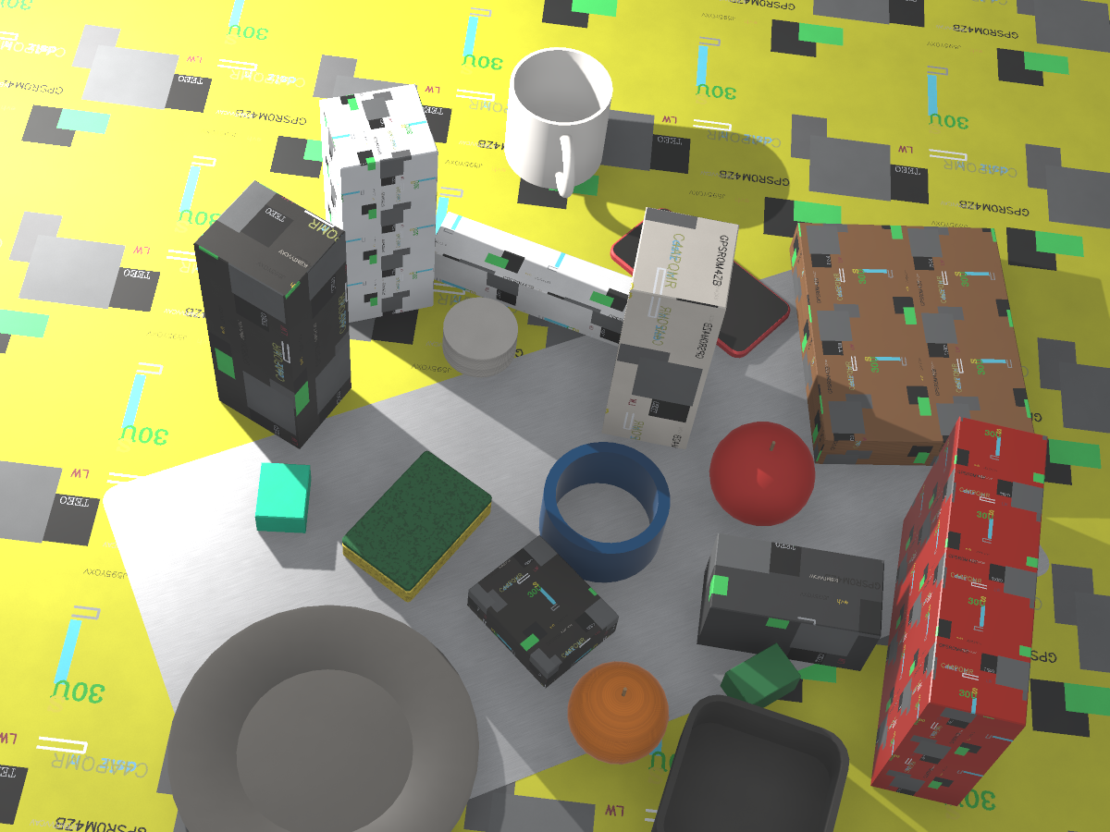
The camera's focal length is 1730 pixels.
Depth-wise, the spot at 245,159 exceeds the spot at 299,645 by 0.8 ft.
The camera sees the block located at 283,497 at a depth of 4.2 ft.
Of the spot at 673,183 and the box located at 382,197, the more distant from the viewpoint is the spot at 673,183.
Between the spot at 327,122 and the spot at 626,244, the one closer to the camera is the spot at 327,122.
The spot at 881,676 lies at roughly 4.2 ft from the camera.
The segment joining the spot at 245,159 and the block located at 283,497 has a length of 1.1 ft.
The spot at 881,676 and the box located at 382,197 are 1.7 ft apart.
